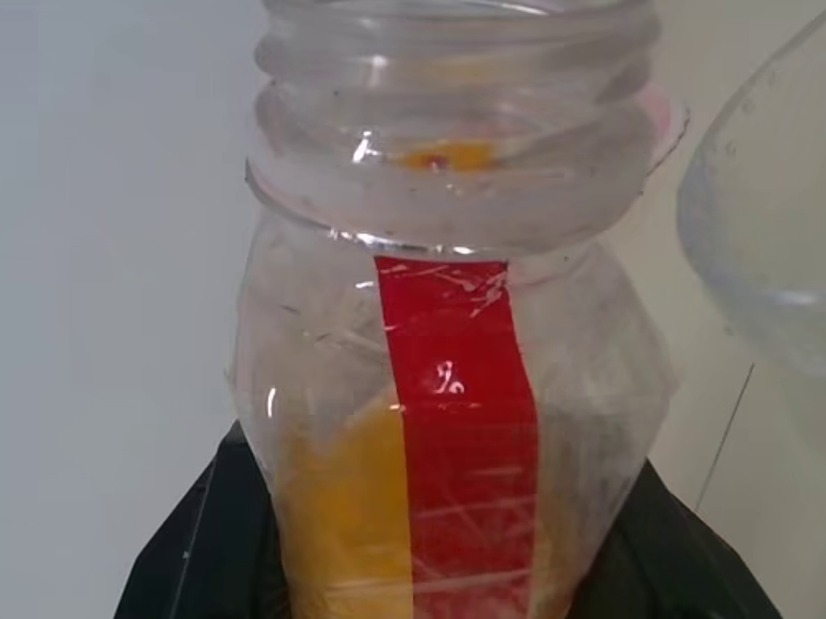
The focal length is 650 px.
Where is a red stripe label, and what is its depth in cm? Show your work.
Pixel: (464, 394)
Edges: (409, 508), (535, 500)
Size in the image = √((535 - 409)² + (508 - 500)²) = 126 px
Physical size ≈ 1.2 cm
Depth = focal length × physical size / size in the image = 650 × 1.2 / 126 = 6.2 cm
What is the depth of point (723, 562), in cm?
6.2
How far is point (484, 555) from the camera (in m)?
0.062
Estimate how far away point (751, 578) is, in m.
0.062
